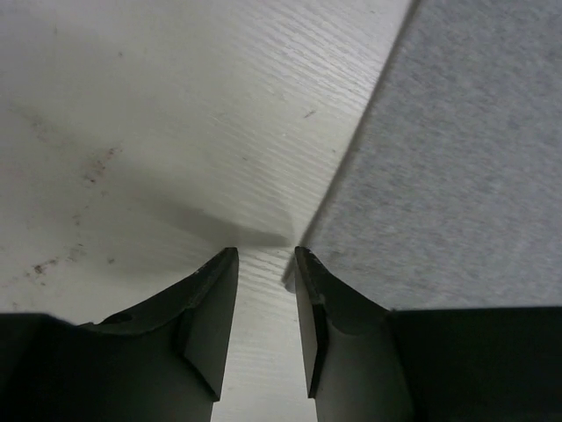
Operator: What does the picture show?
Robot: It shows a black two-fingered gripper close to the corner of a grey cloth on a pale, marked surface.
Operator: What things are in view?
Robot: A grey cloth, a pale surface with dark marks, and two black gripper fingers.
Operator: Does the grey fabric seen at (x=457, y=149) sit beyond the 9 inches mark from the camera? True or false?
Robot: false
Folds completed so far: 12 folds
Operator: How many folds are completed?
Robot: 12 folds
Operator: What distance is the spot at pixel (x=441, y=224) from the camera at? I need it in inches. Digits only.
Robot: 7.0
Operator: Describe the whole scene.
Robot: A grey cloth lies on a pale, scuffed surface, filling much of the right side of the view. Two black gripper fingers reach in from the bottom, with their tips near the cloth's corner. A soft shadow falls across the surface to the left of the cloth.
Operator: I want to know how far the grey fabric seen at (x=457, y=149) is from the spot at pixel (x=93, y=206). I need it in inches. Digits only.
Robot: 6.5
